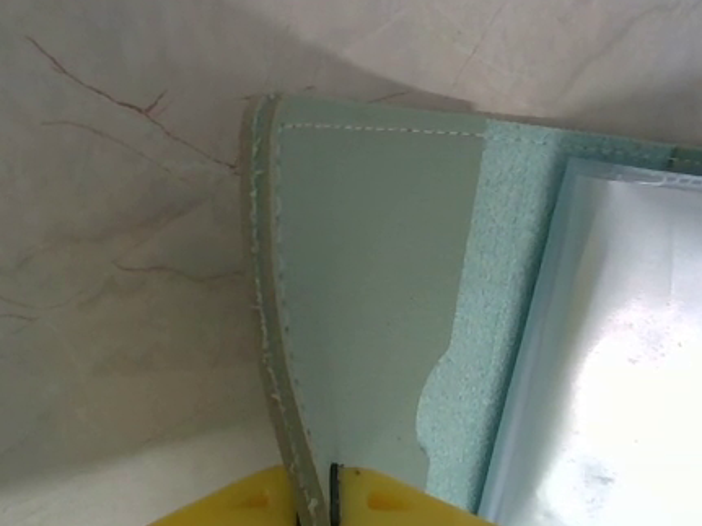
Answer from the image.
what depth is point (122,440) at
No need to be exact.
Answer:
The camera is 4 inches from point (122,440).
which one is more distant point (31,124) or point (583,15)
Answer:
I'd go with point (583,15).
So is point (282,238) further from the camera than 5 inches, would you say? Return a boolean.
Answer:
false
